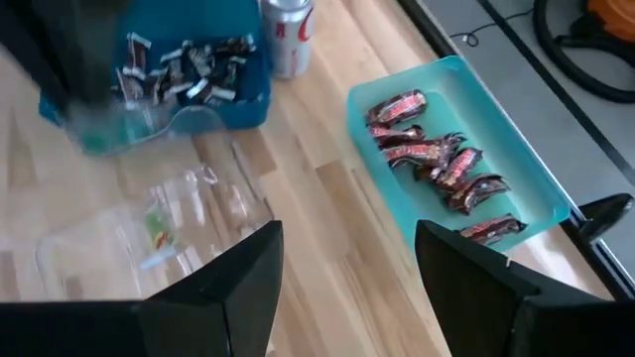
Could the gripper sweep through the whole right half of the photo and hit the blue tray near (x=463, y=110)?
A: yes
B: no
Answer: A
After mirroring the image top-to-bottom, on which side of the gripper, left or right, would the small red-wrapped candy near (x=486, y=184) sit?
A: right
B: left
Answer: A
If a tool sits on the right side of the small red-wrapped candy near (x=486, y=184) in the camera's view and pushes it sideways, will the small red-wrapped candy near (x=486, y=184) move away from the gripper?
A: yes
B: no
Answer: B
